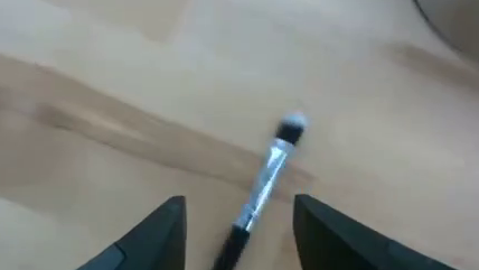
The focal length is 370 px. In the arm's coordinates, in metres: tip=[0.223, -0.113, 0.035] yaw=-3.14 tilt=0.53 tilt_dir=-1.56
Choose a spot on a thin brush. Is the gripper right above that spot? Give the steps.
Thin brush: pixel (261, 193)
Where the gripper would land: (236, 214)
Offset right in the picture ≈ 0.011 m
Offset up in the picture ≈ 0.010 m
Picture right, in the arm's axes = (cos(yaw), sin(yaw)) = (cos(-3.14), sin(-3.14)) = (-1.000, -0.002)
Picture up, in the arm's axes = (-sin(yaw), cos(yaw)) = (0.002, -1.000)
Move = offset right × picture right + offset up × picture up = 0.011 × (-1.000, -0.002) + 0.010 × (0.002, -1.000) = (-0.011, -0.010) m
Goal = tip + move = (0.223, -0.113) + (-0.011, -0.010) = (0.212, -0.123) m
Distance to move = √((-0.011)² + (-0.010)²) = 0.015 m
Lined up (within 0.02 m)? 0.015 < 0.02, so yes
